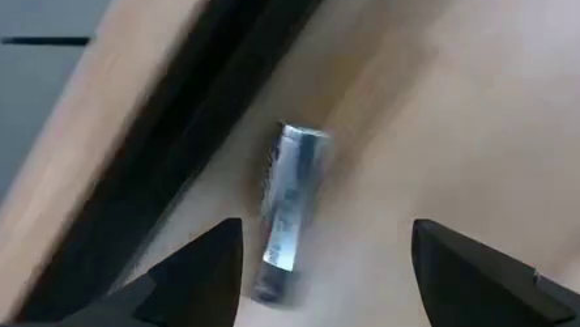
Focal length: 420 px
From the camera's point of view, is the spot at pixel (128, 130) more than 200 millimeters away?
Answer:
No.
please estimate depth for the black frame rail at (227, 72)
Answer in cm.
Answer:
Around 10.1 centimeters.
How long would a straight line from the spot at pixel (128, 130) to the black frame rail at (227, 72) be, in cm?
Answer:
Around 2.7 centimeters.
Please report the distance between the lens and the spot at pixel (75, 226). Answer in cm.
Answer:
Around 10.9 centimeters.
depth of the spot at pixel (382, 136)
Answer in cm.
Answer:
Around 10.5 centimeters.
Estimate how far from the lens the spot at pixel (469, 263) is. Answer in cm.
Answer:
Around 7.9 centimeters.
